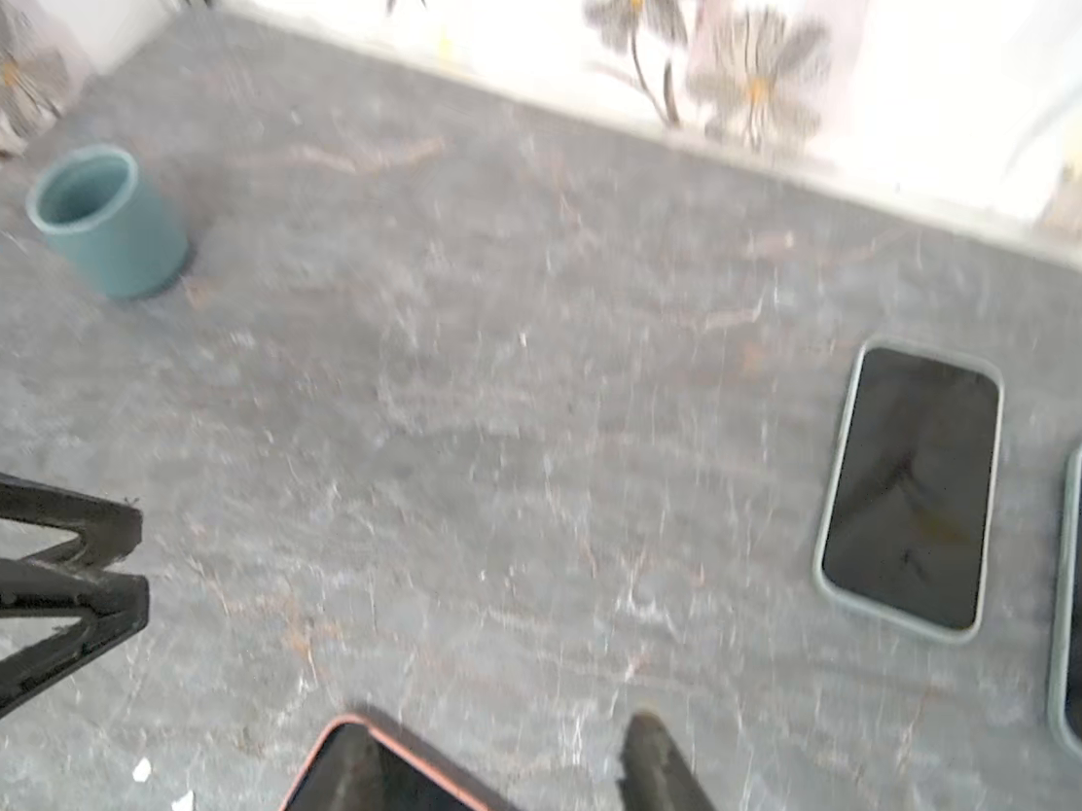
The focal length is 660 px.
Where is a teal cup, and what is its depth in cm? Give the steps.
Location: (112, 256)
Edges: (68, 259), (153, 189)
Apparent span = sqrt((153 - 68)**2 + (259 - 189)**2) = 110 px
Physical span ~ 7.1 cm
Depth = focal length * physical span / apparent span = 660 * 7.1 / 110 = 42.6 cm
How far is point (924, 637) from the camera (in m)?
0.323
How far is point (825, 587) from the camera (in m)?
0.334
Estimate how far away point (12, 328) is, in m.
0.498
